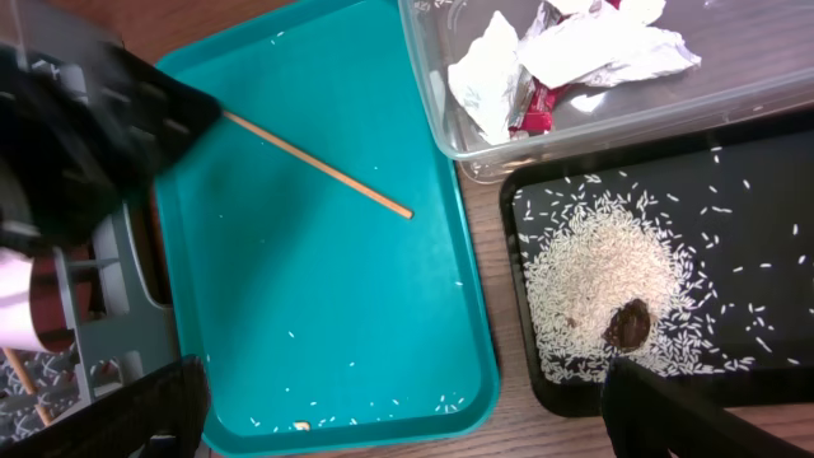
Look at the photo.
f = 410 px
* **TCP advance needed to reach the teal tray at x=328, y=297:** 10.0 inches
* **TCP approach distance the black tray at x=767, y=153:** 8.9 inches
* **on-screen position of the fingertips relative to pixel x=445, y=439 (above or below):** above
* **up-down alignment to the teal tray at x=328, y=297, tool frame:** down: 5.9 inches
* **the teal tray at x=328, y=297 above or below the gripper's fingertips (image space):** above
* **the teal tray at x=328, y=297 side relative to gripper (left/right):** left
